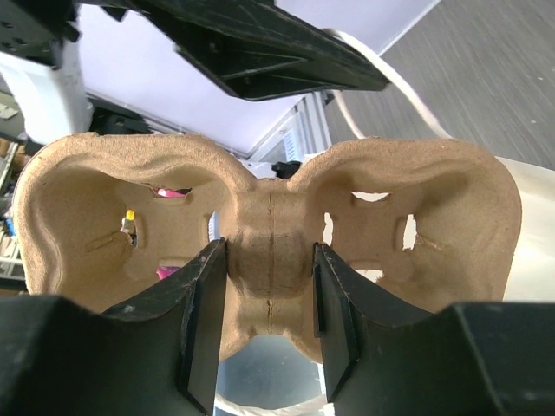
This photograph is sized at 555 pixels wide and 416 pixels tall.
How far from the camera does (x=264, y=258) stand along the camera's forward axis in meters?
0.140

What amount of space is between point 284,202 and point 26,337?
0.367 ft

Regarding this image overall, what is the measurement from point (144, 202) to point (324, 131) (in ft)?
1.878

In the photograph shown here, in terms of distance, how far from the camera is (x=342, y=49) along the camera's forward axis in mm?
145

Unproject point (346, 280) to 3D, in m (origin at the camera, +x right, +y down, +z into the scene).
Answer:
(0.019, 0.021, 0.096)

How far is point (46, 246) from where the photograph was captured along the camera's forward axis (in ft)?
0.470

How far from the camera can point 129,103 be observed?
74.3 cm

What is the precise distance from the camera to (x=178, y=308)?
0.074 metres

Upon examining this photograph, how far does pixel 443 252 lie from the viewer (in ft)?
0.552

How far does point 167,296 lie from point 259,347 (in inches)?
25.59

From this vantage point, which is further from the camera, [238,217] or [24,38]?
[24,38]

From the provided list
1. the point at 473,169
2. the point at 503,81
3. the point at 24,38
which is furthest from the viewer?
the point at 503,81

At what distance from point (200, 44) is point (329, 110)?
1.943 feet

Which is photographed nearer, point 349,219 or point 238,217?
point 238,217

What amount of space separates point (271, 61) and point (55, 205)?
11.6 cm

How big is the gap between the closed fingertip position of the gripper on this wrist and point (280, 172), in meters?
0.389

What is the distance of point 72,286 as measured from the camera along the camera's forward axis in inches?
5.97

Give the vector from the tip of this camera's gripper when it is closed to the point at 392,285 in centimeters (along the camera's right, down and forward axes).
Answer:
(6.3, 2.4, 3.1)

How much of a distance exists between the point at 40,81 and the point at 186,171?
236mm

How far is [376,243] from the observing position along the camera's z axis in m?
0.181

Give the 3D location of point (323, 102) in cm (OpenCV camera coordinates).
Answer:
(9.8, -22.9, 74.0)

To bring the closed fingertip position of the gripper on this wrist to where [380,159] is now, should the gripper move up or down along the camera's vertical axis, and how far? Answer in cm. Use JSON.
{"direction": "up", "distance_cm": 3.7}

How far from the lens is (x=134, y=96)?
728 mm

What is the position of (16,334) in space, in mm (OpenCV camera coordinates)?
(-25, 12, 32)

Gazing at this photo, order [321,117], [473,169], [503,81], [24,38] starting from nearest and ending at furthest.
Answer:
1. [473,169]
2. [24,38]
3. [503,81]
4. [321,117]

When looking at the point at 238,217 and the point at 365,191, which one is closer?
the point at 238,217

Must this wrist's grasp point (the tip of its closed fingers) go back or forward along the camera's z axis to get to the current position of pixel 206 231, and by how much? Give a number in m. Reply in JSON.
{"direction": "forward", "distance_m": 0.034}
